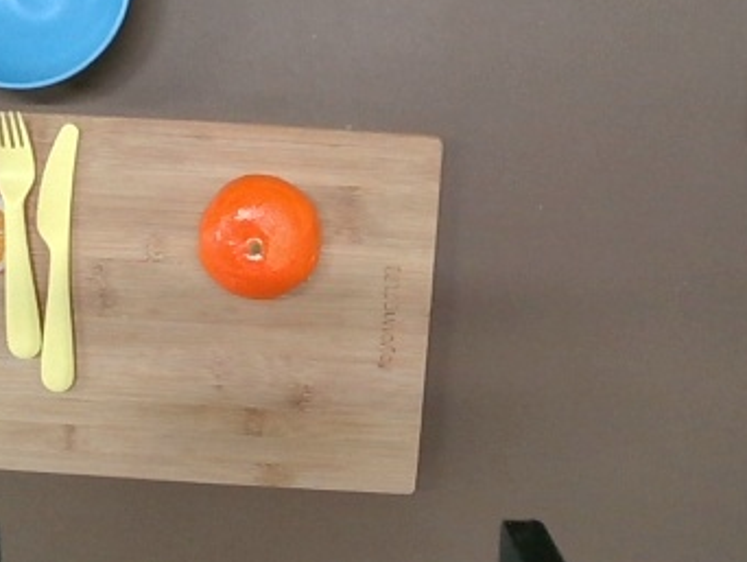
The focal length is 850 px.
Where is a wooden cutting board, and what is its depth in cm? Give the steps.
Location: (204, 385)
Opposite edges: (168, 480), (189, 124)
Apparent span = √((189 - 168)² + (480 - 124)²) = 357 px
Physical span ≈ 23.6 cm
Depth = focal length · physical span / apparent span = 850 · 23.6 / 357 = 56.2 cm
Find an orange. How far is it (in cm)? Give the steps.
Location: (263, 232)
Opposite edges: (259, 176), (259, 298)
Apparent span = 298 - 176 = 122 px
Physical span ≈ 7.2 cm
Depth = focal length · physical span / apparent span = 850 · 7.2 / 122 = 50.2 cm
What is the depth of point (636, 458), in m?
0.572
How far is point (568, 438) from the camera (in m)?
0.570
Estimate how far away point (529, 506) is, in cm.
57.5
